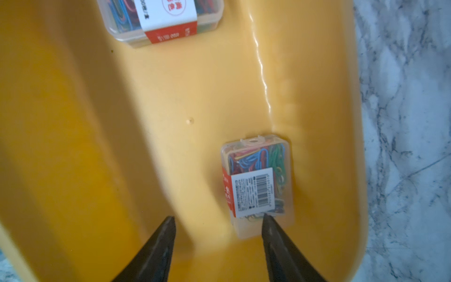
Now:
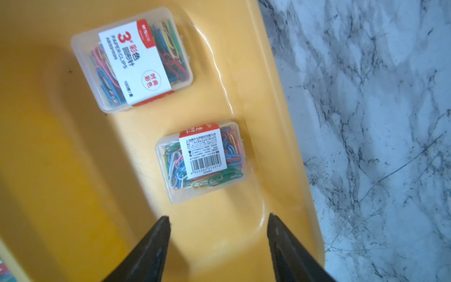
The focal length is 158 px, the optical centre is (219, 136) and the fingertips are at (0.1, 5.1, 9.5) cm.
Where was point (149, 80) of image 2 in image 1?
[172, 2]
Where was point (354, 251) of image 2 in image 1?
[373, 249]
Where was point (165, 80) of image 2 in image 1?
[191, 4]
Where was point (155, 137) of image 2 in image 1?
[172, 96]
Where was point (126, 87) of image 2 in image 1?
[142, 5]
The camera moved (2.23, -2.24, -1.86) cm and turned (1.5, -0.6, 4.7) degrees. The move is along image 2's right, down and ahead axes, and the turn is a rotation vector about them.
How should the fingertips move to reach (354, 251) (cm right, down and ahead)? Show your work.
In image 1: (373, 249)
Lens distortion: small
Without the rotation = (373, 249) rotated by (-1.5, 0.6, -4.7) degrees = (388, 243)
Shift in x = 388 - 354 = 34 px
Pixels from centre = 388 - 219 = 169 px
Depth = (focal length * move right - pixels from centre * move ahead) / shift = (158 * 2.23 - 169 * (-1.86)) / 34 = (352.34 - (-314.34)) / 34 = 666.68 / 34 = 19.6 cm
Right of the camera ≈ 16.8 cm
Down from the camera ≈ 13.3 cm
From the fingertips = (right, down, depth) - fingertips = (16.8, 13.3, 19.6) - (0.1, 5.1, 9.5) = (16.7, 8.2, 10.1) cm
Between the fingers? no
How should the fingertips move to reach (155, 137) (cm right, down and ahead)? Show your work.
In image 1: (172, 96)
Lens distortion: small, but non-square pixels can throw off triangulation
Depth ≈ 14.4 cm
Right of the camera = (x - centre x) * depth / focal length = (155 - 219) * 14.4 / 158 = -5.8 cm
Down from the camera = (y - centre y) * depth / focal length = (137 - 136) * 14.4 / 158 = 0.1 cm
From the fingertips = (right, down, depth) - fingertips = (-5.8, 0.1, 14.4) - (0.1, 5.1, 9.5) = (-5.9, -5.0, 4.9) cm
Between the fingers? no
